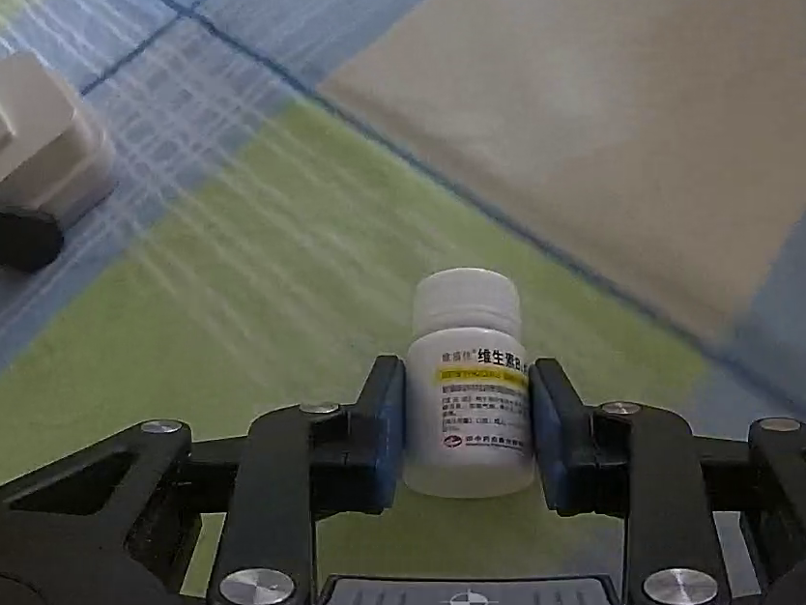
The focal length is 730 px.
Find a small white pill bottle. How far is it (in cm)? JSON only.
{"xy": [470, 407], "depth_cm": 11.5}
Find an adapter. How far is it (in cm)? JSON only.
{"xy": [24, 137], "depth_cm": 16.8}
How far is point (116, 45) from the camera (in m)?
0.222
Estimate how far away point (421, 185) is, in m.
0.184
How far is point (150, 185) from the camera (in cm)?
18.7
